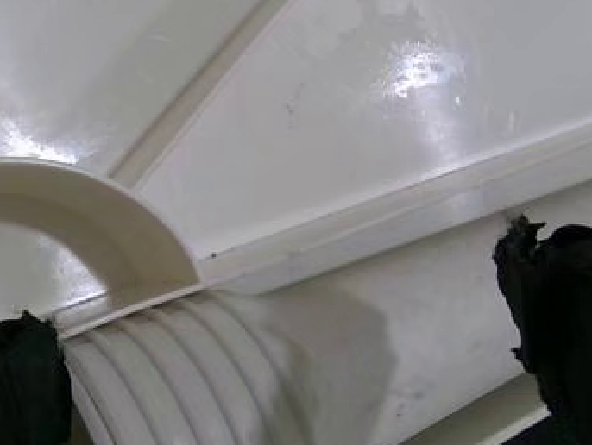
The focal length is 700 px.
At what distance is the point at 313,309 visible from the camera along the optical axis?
0.120 m

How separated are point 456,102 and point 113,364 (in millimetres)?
123

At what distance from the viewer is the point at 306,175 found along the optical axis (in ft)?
0.510

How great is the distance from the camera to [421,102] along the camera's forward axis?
0.177m

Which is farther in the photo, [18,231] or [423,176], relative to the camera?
[423,176]

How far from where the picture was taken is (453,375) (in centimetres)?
13.2

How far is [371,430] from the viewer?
0.397ft

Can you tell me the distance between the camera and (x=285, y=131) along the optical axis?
0.153 metres

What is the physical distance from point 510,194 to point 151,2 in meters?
0.097

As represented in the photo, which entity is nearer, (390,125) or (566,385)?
(566,385)

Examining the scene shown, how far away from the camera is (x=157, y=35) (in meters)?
0.139

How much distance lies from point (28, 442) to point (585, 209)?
0.133 metres

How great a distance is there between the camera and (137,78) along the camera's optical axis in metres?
0.135

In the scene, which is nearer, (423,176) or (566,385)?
(566,385)

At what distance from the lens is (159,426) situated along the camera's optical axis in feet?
0.296

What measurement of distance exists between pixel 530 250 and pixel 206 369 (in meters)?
0.049

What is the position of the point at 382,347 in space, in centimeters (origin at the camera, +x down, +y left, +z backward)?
(2.2, -1.5, -12.4)

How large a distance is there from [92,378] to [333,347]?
1.64 inches

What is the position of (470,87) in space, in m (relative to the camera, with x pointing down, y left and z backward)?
(-0.035, -0.045, -0.188)

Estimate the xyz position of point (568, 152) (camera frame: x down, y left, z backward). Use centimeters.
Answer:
(-1.9, -7.3, -19.8)

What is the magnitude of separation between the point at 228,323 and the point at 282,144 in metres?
0.057
